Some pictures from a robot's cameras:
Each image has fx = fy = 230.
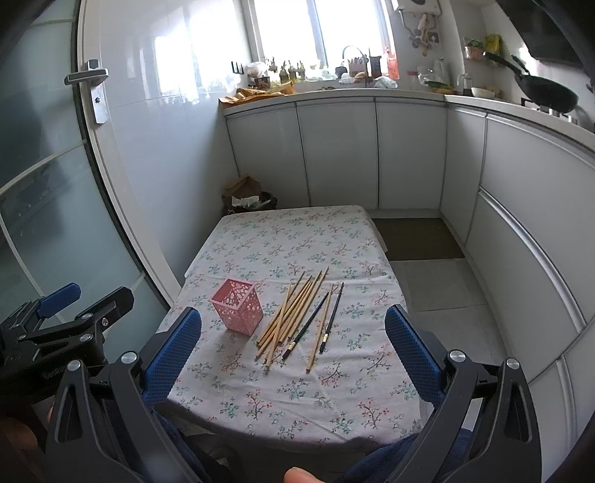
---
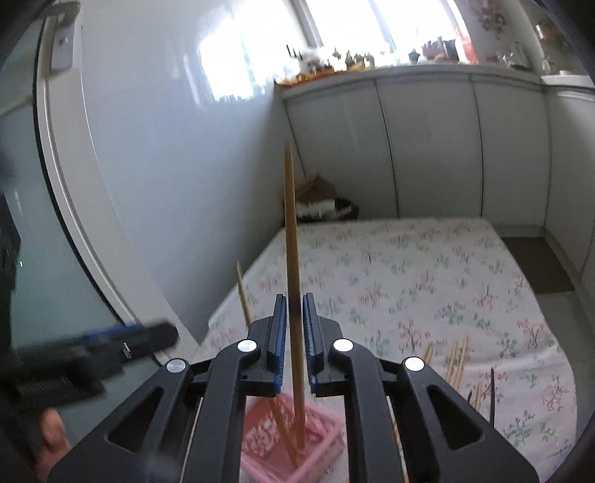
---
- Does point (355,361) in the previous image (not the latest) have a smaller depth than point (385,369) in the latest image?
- No
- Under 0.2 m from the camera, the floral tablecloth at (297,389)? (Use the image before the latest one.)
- No
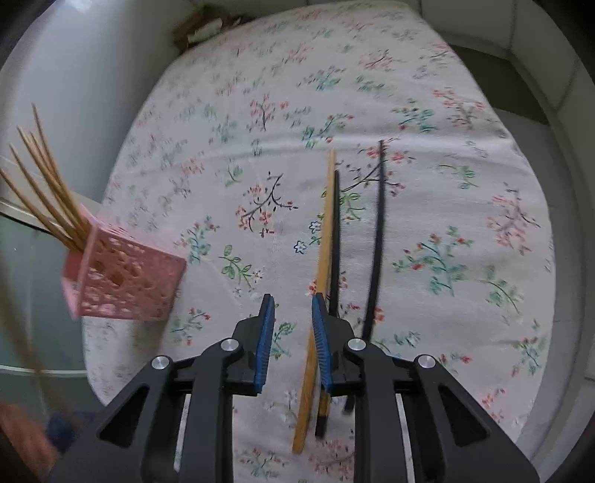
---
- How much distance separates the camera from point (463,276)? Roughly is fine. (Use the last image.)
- 0.12 m
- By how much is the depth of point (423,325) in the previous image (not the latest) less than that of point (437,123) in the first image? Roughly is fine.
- 0.61 m
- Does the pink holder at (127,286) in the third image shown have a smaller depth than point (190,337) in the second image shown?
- Yes
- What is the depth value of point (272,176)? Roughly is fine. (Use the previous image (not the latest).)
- 0.80 m
